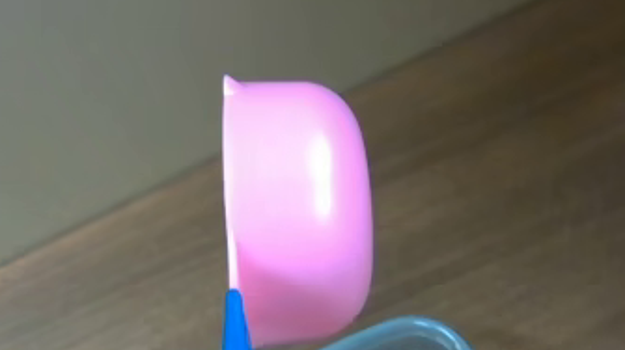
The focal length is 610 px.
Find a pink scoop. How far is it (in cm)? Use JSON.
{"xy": [293, 153], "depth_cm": 13.3}
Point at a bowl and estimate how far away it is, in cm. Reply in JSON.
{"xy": [405, 337], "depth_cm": 41.1}
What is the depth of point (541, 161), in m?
0.535
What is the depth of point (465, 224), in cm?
52.2
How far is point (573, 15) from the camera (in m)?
0.620
